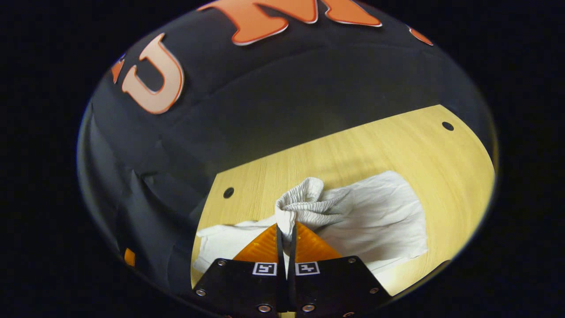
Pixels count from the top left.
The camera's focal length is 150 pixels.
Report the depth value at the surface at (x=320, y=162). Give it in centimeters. 28.7 centimeters
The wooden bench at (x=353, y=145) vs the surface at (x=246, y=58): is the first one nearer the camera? no
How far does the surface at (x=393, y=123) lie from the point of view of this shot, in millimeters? 255 millimeters
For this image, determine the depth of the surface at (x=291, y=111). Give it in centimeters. 29.2 centimeters
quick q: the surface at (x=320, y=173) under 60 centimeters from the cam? yes
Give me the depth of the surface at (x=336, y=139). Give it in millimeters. 311 millimeters
